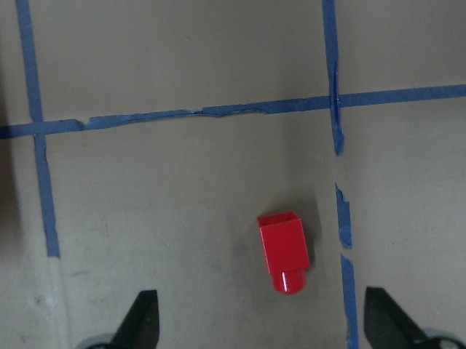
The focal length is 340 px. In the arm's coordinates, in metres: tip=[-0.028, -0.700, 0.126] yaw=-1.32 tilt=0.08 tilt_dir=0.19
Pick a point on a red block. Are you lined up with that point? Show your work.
Red block: pixel (282, 234)
Where the gripper would land: (249, 244)
Offset right in the image: about 0.023 m
Offset up in the image: about 0.014 m
Image right, in the arm's axes = (cos(yaw), sin(yaw)) = (cos(-1.32), sin(-1.32)) = (0.248, -0.969)
Image up, in the arm's axes = (-sin(yaw), cos(yaw)) = (0.969, 0.248)
Move = offset right * image right + offset up * image up = 0.023 * (0.248, -0.969) + 0.014 * (0.969, 0.248) = (0.019, -0.019) m
Target = tip + move = (-0.028, -0.700) + (0.019, -0.019) = (-0.009, -0.719) m
Distance to move = sqrt(0.019^2 + (-0.019)^2) = 0.027 m
Lined up (within 0.02 m)? 0.027 >= 0.02, so no
